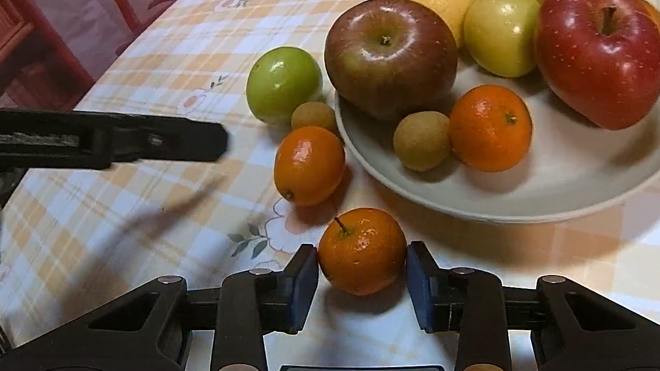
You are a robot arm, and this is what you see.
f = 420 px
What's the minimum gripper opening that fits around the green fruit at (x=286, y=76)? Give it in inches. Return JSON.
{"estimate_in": 1.9}
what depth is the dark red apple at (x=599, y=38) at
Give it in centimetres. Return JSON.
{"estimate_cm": 14.3}
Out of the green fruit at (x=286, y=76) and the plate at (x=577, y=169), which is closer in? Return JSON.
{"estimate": "plate"}
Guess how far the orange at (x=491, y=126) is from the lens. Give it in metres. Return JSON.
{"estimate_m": 0.164}
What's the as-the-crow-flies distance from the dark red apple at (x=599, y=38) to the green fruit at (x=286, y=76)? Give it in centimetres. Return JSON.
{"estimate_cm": 16.4}
